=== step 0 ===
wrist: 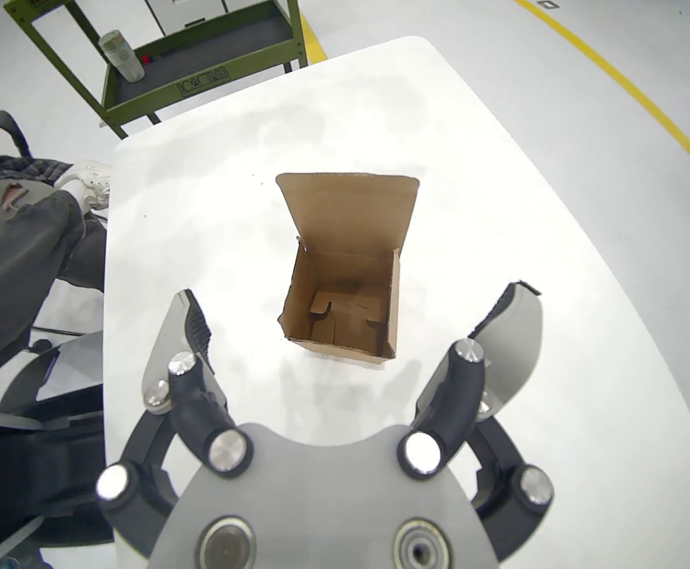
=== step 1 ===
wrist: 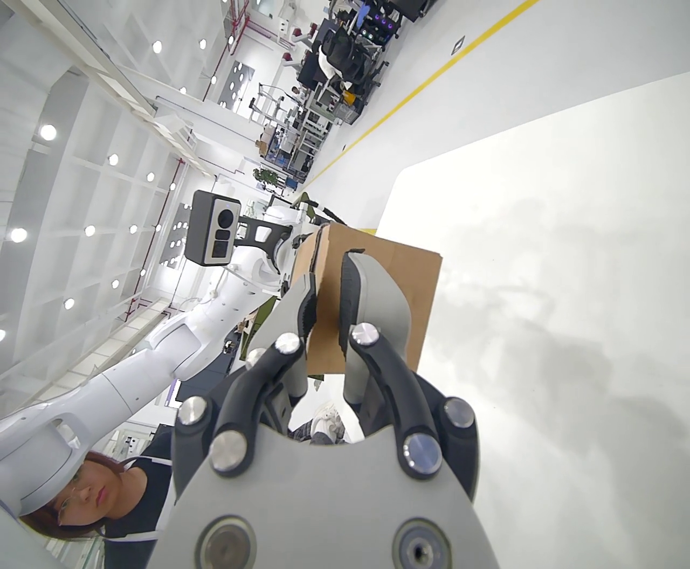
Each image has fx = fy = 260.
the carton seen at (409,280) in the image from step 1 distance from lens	6.5 inches
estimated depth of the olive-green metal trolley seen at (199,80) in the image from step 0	26.1 inches
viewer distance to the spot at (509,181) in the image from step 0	12.7 inches
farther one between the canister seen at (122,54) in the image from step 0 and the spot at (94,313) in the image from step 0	the spot at (94,313) in the image from step 0
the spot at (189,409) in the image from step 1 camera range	2.7 inches
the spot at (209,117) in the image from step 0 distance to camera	16.9 inches
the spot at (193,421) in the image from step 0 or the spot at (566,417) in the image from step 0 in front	the spot at (193,421) in the image from step 0
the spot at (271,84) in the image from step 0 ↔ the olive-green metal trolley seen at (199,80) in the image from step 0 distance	15.2 inches
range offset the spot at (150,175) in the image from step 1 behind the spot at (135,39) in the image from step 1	62.2 inches
